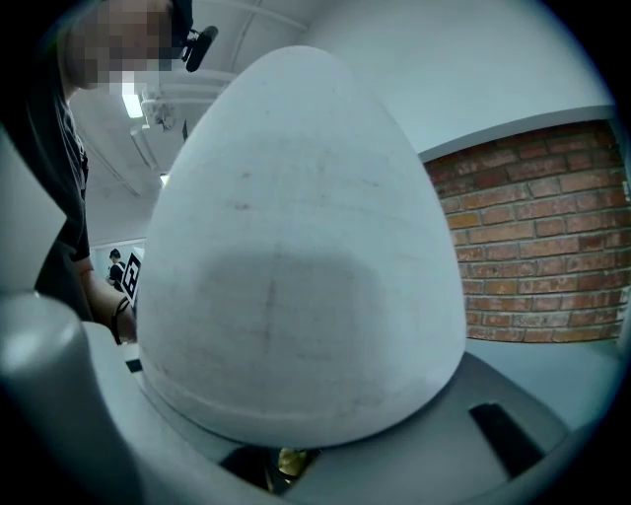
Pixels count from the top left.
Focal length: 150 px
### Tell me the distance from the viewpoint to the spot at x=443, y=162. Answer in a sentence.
In camera coordinates, the spot at x=443, y=162 has a depth of 39.9 centimeters.

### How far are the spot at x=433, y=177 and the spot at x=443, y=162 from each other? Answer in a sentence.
The spot at x=433, y=177 and the spot at x=443, y=162 sit about 6.8 centimeters from each other.

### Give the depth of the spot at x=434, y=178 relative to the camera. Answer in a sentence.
The spot at x=434, y=178 has a depth from the camera of 44.1 centimeters.

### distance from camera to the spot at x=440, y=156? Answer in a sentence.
Relative to the camera, the spot at x=440, y=156 sits at a depth of 36.7 centimeters.

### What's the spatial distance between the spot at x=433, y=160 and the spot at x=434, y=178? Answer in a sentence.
The distance separating the spot at x=433, y=160 and the spot at x=434, y=178 is roughly 7.1 centimeters.

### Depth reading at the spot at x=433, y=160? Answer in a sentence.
Relative to the camera, the spot at x=433, y=160 sits at a depth of 42.7 centimeters.

